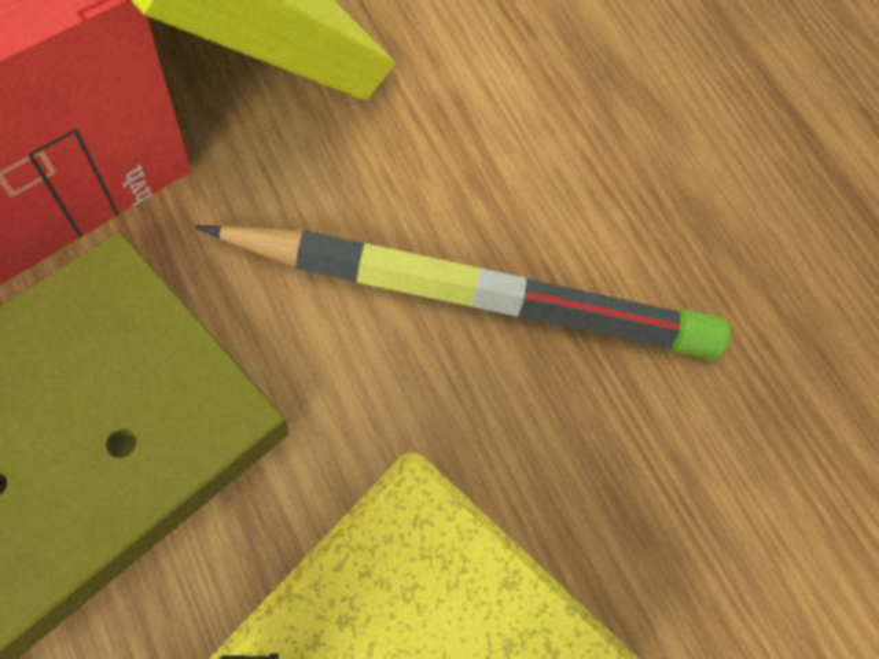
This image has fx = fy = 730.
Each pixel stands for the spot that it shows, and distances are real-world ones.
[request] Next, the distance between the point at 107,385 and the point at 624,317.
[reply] 0.102 m
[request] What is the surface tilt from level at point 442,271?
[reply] 0 degrees
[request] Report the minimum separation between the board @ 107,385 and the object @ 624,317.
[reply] 0.013 m
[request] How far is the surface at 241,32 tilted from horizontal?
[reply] 90 degrees
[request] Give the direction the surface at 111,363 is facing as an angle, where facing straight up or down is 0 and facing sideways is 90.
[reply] 0 degrees
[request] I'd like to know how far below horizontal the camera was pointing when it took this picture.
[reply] 66 degrees
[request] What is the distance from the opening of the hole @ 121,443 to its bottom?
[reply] 0.005 m
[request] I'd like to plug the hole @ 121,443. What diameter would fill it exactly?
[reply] 0.005 m
